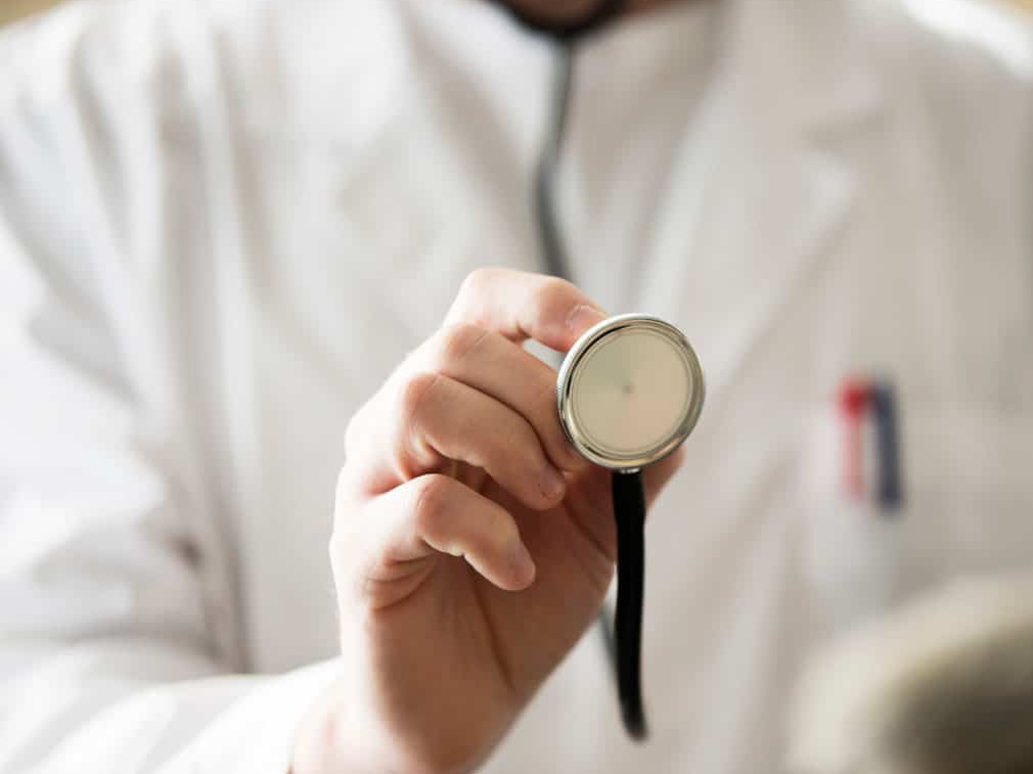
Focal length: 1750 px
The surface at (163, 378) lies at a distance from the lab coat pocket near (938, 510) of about 354 mm.
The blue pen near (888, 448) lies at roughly 754 mm from the camera.
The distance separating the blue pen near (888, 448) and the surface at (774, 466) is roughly 54 mm.
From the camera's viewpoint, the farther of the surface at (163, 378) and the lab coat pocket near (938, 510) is the lab coat pocket near (938, 510).
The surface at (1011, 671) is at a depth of 649 mm.
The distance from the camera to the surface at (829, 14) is 762 mm.
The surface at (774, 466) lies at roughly 735 mm from the camera.
